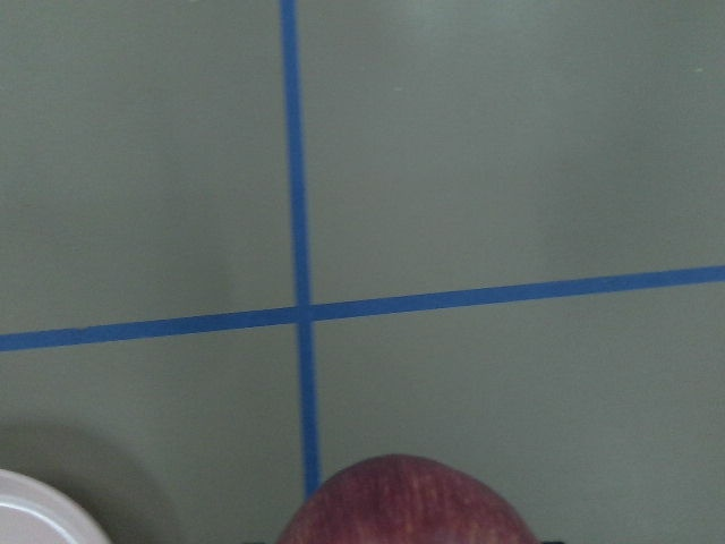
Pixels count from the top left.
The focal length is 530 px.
### The spot at pixel (562,314) — depth (cm)? A rough figure will do. Number only.
33

### What's the camera depth reading for the spot at pixel (270,509) (cm)? A rough figure will do. Number only.
32

### At what distance from the camera does the spot at pixel (663,102) appear (cm)? A rough figure will do. Number only.
34

### How far away from the viewer does the spot at pixel (8,231) sit (cm)? A rough figure will do. Number only.
32

### How far is the spot at pixel (156,328) from where the picture was taken (cm)? A rough figure will do. Number only.
32

### From where this photo was taken, how far away is the spot at pixel (403,17) (cm)? A rough figure will do. Number only.
34

### how far apart the spot at pixel (240,524) and the spot at pixel (403,17)
Give it in cm. A rough figure will do. Number only.
33

### Can you measure the spot at pixel (663,102) to the spot at pixel (156,328) (cm)? A rough figure will do. Number only.
35

